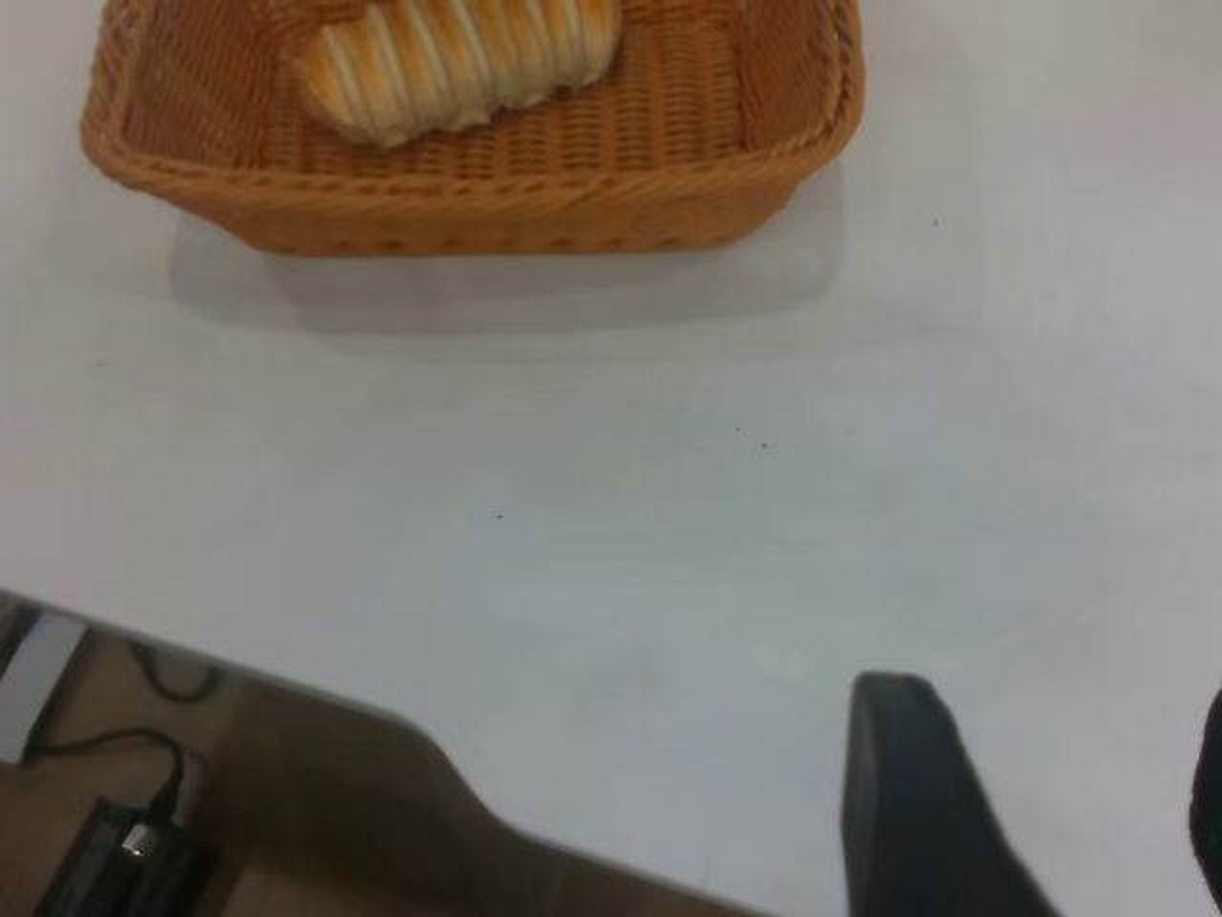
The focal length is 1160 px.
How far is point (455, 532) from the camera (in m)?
0.45
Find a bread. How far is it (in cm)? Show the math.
Pixel: (392, 75)
Edges: (296, 73), (602, 73)
Span in the image = 602 - 296 = 306 px
True span ≈ 12.9 cm
Distance = focal length * true span / span in the image = 1160 * 12.9 / 306 = 48.9 cm
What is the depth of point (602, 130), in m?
0.52
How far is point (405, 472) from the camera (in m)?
0.46
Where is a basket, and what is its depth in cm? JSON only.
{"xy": [728, 100], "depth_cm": 52.5}
